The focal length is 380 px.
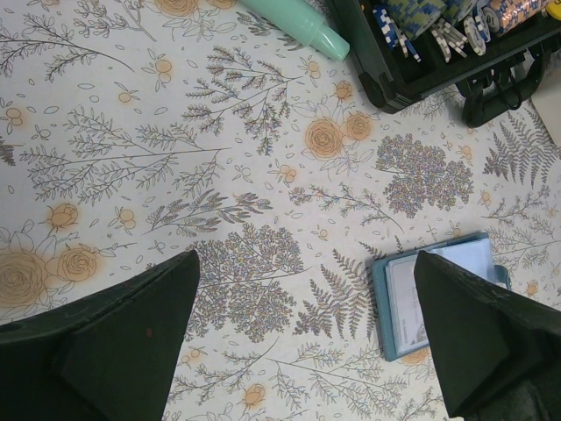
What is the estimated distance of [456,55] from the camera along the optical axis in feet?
1.19

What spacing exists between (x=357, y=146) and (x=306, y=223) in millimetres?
95

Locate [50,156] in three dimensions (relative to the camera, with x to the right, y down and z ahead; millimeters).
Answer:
(-177, -42, 307)

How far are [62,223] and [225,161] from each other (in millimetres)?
136

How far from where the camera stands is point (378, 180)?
15.15 inches

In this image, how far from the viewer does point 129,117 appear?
32.4 centimetres

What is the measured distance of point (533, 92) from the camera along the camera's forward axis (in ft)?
1.40

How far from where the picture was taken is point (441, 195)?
0.41 m

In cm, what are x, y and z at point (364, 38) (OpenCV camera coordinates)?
(7.8, -15.9, 34.3)

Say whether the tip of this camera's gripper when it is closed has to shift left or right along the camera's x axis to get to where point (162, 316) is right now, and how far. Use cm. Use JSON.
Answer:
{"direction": "left", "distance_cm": 4.6}

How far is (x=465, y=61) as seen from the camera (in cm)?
35.8

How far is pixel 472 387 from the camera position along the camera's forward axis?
93 mm

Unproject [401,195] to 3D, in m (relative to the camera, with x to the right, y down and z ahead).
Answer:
(0.128, -0.016, 0.391)

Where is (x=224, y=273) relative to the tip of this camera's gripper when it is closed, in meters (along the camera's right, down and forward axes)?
(-0.060, 0.035, 0.190)

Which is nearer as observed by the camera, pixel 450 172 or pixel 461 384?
pixel 461 384

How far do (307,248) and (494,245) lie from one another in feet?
0.78

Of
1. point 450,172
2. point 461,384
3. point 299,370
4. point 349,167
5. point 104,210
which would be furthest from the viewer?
point 450,172

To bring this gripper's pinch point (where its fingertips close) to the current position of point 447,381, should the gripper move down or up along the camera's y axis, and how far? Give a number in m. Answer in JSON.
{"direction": "down", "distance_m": 0.032}

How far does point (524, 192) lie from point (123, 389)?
0.49 m

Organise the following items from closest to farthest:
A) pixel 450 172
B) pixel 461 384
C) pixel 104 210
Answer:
pixel 461 384 → pixel 104 210 → pixel 450 172

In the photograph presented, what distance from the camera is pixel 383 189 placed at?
1.265 ft

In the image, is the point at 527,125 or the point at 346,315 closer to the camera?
the point at 346,315

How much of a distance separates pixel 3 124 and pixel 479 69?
1.374 feet

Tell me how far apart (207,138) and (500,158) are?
34.1 cm

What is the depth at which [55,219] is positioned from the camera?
30.6cm

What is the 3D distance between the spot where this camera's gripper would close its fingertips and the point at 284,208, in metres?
0.21

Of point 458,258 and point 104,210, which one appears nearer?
point 104,210
